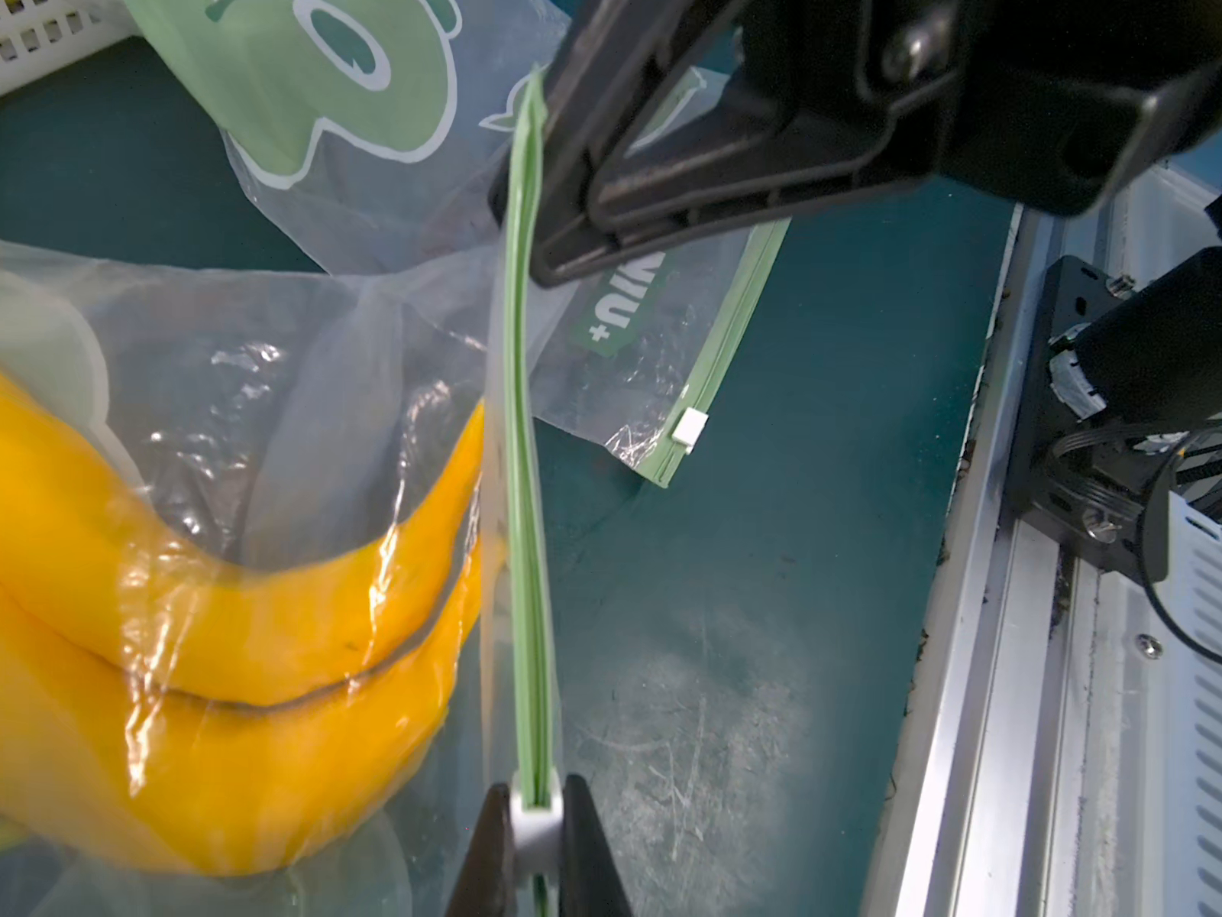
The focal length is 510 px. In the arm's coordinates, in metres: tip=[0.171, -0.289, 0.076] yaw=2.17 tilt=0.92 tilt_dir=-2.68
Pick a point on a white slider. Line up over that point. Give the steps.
White slider: at (536, 831)
Spot straight below the gripper: (536, 765)
Gap right in the image ≈ -0.003 m
Gap up in the image ≈ -0.008 m
Image right, in the arm's axes = (cos(yaw), sin(yaw)) = (cos(2.17), sin(2.17)) = (-0.564, 0.826)
Image up, in the arm's axes = (-sin(yaw), cos(yaw)) = (-0.826, -0.564)
Move = gap right × image right + gap up × image up = -0.003 × (-0.564, 0.826) + (-0.008) × (-0.826, -0.564) = (0.008, 0.002) m
Target = tip + move = (0.171, -0.289) + (0.008, 0.002) = (0.179, -0.287) m
Length of the move = √(0.008² + 0.002²) = 0.008 m
Lined up already (within 0.02 m)? 0.008 < 0.02, so yes
